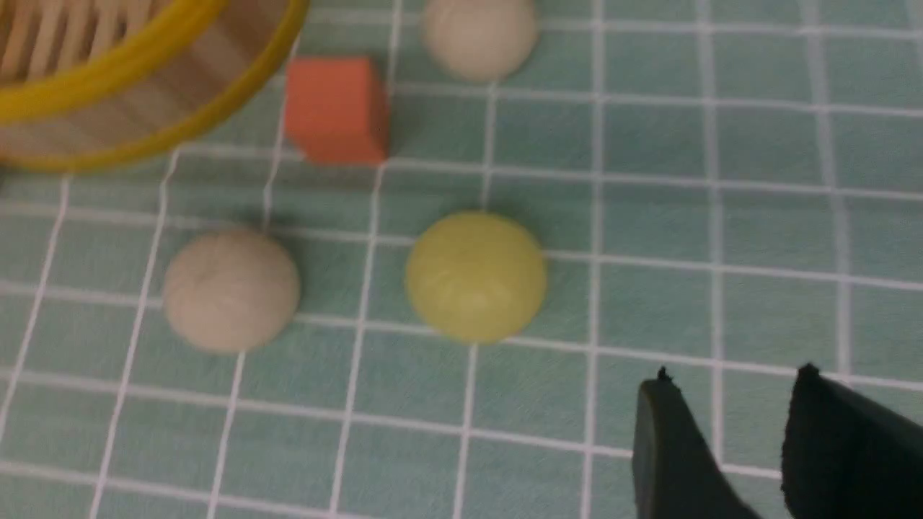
**What width must the gripper clear to close on the yellow bun at (476, 275)?**
About 55 mm, judging by the image.

**To pick up the beige bun at (230, 290), how wide is it across?**
I'd put it at 53 mm.

**Measure how far the beige bun at (230, 290) and the yellow bun at (476, 275) are from each other.**
Around 96 mm, point to point.

**Let me know the depth of the beige bun at (230, 290).**
Roughly 254 mm.

**Estimate the distance from the camera to the yellow bun at (476, 275).**
The camera is 242 mm from the yellow bun at (476, 275).

